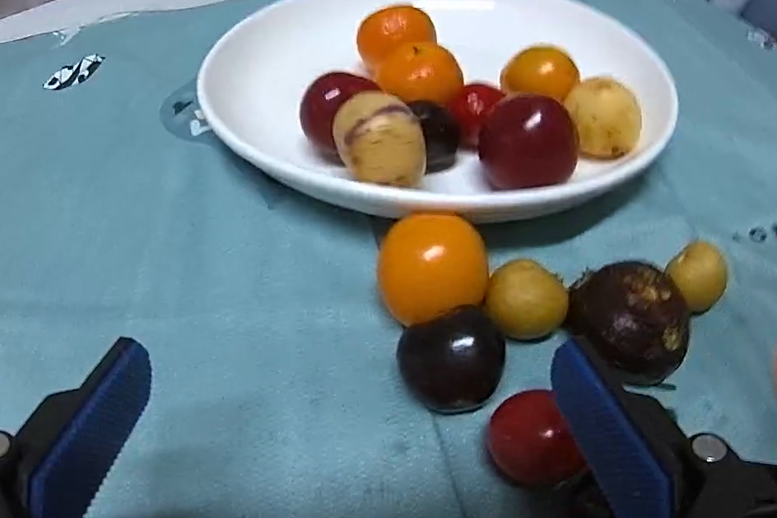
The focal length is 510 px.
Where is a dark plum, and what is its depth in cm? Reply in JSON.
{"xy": [450, 359], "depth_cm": 13.5}
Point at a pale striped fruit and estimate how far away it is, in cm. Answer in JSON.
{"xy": [379, 138], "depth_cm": 17.6}
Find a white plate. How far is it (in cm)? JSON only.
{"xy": [251, 63], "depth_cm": 28.6}
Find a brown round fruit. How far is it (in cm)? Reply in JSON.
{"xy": [630, 322], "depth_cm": 13.5}
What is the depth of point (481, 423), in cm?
13.9
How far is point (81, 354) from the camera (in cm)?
16.3
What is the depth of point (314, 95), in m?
0.213
